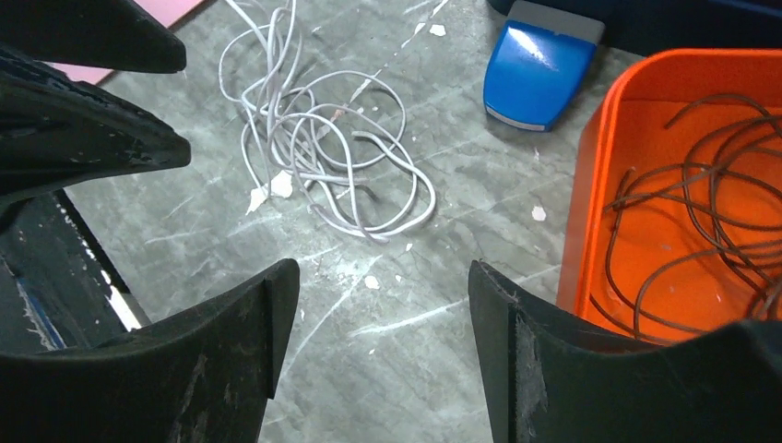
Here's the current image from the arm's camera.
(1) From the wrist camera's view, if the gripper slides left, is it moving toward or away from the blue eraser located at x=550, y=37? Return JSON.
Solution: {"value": "away from"}
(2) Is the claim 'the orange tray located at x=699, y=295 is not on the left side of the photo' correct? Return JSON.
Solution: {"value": "yes"}
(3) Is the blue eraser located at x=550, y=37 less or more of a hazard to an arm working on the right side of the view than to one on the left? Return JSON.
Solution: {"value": "more"}
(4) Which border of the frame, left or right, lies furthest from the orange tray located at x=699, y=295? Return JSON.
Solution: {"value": "left"}
